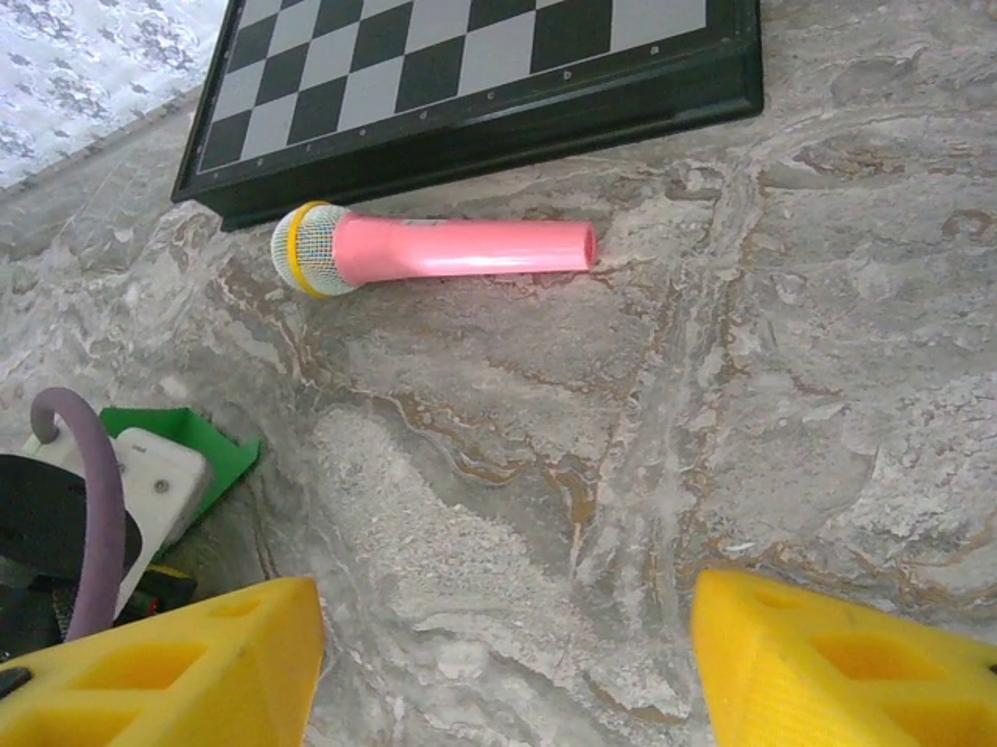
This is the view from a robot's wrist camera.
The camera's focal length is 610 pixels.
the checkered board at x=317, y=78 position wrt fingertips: left by 111 mm, up by 78 mm, forward by 338 mm
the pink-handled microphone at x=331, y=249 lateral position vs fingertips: left by 87 mm
